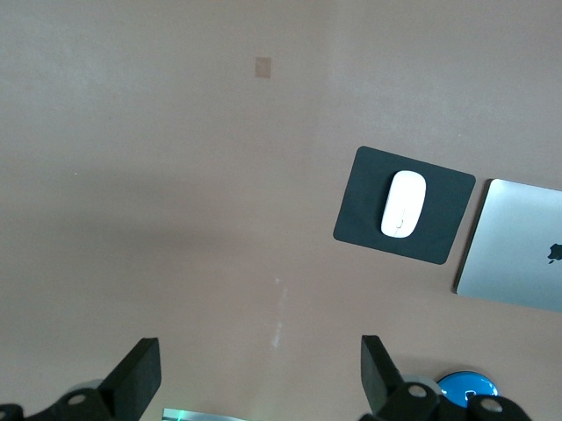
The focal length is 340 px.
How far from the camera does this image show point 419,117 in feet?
1.776

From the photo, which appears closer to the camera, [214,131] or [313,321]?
[214,131]

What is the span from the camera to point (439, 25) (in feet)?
1.680

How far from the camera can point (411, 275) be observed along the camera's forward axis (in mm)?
600

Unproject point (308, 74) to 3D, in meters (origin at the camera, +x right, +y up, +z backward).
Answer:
(0.039, 0.216, -0.524)

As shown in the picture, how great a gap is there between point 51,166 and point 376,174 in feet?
1.737

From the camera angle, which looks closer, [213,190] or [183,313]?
[213,190]

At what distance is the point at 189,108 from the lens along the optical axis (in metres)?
0.532

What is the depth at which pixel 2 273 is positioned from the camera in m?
0.586

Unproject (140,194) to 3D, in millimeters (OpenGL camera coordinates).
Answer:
(-237, 33, -560)

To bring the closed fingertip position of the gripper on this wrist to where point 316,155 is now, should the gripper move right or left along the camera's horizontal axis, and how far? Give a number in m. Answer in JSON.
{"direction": "right", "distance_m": 0.063}

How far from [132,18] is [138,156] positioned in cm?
20.3

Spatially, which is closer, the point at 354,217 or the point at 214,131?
the point at 214,131

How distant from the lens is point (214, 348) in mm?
625

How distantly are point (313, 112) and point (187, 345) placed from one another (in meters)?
0.468

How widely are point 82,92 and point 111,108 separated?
0.049 meters

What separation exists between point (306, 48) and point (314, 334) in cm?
48.6

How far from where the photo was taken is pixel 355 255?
1.936ft

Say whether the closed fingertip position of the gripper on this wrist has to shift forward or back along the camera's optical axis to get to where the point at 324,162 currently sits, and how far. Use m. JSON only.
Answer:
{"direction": "forward", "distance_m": 0.390}

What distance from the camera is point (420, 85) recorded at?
20.89 inches

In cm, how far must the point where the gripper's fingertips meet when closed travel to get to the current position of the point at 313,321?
47.5

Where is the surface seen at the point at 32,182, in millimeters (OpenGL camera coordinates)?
(-411, 52, -552)

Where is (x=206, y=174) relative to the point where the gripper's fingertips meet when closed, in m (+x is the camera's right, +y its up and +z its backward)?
(-0.115, 0.126, -0.391)

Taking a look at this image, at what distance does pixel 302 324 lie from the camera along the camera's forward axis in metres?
0.617

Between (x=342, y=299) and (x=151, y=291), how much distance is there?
13.36 inches
